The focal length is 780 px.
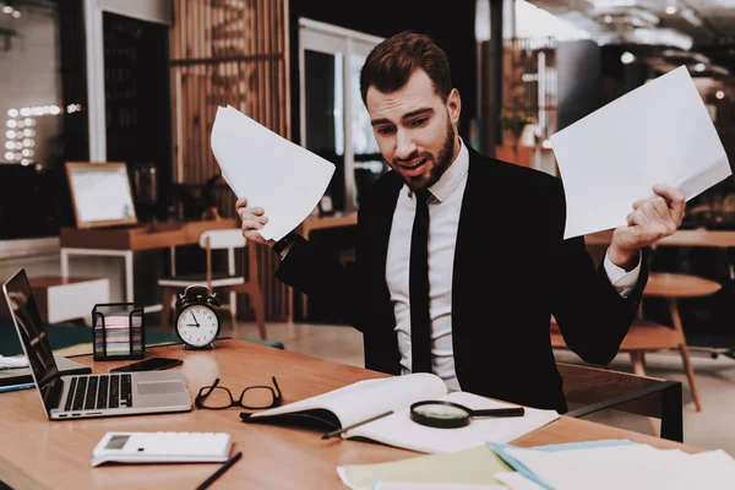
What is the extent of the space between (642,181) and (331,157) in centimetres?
631

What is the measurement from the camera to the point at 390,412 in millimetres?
1338

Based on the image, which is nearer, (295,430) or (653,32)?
(295,430)

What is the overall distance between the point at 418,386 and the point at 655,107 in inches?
25.2

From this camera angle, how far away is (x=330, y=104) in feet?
24.8

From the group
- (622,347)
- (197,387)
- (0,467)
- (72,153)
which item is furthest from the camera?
(72,153)

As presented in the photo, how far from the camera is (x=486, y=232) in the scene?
188 cm

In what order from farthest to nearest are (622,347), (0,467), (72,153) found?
(72,153)
(622,347)
(0,467)

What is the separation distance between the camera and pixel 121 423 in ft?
4.58

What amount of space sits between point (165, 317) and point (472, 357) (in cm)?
397

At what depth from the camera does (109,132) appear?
640 centimetres

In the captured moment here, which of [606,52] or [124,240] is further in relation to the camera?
[606,52]

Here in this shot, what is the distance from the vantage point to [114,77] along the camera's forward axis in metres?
6.48

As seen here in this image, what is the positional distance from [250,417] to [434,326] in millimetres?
668

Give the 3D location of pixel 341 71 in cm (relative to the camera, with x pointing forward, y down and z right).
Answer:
(761, -169, -26)

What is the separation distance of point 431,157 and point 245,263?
17.1 ft

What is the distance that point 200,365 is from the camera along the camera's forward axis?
1.88 meters

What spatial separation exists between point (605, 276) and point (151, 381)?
38.3 inches

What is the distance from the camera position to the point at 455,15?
30.6 feet

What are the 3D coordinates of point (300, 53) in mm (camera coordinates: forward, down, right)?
(6898, -1697, -591)

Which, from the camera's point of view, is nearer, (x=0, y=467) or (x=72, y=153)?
(x=0, y=467)

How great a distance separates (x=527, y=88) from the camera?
1026 centimetres

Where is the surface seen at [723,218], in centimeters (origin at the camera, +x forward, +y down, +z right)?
(689, -23, 315)
